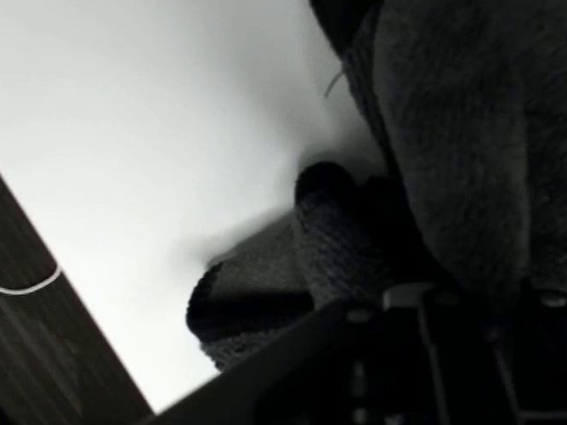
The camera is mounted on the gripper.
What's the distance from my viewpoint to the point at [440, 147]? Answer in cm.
Around 13.1 centimeters.
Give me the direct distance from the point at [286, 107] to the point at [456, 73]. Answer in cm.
Around 5.7 centimeters.
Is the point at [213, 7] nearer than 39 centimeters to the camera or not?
Yes.
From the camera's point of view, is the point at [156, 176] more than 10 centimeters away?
Yes.
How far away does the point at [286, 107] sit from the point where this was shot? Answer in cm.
Around 17.5 centimeters.
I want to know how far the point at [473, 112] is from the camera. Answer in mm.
Around 130 millimeters.
